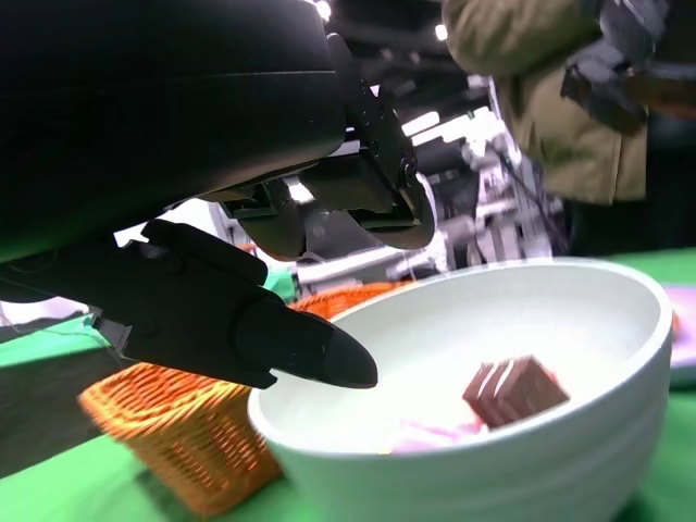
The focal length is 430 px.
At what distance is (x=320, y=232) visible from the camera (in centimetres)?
150.8

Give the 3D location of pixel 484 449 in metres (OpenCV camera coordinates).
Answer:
(0.041, 0.060, 0.134)

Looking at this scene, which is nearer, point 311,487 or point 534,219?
point 311,487

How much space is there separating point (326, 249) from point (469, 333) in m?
1.22

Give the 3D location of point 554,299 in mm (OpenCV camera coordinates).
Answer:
(127, 24, 272)

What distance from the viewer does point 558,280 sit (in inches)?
10.51

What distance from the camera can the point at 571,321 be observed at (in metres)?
0.26

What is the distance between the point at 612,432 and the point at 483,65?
0.78 m

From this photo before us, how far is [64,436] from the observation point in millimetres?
730

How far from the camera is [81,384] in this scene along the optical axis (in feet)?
2.48

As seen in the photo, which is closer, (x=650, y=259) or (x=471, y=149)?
(x=650, y=259)

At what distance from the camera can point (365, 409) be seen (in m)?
0.28

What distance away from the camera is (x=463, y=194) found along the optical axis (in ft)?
7.38

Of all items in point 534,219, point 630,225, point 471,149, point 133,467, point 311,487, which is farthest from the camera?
point 534,219

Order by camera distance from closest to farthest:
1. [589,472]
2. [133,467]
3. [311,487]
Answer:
[589,472], [311,487], [133,467]

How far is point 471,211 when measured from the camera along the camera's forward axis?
2.24m

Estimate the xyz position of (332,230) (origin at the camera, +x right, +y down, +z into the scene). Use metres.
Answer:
(-0.083, -0.114, 1.521)

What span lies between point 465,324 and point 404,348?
4.8 centimetres

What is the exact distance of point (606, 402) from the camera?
5.44 inches

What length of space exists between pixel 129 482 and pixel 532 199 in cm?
275.3

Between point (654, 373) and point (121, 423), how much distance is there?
259mm

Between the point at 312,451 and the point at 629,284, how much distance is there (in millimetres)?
180

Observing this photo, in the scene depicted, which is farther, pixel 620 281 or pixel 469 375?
pixel 469 375
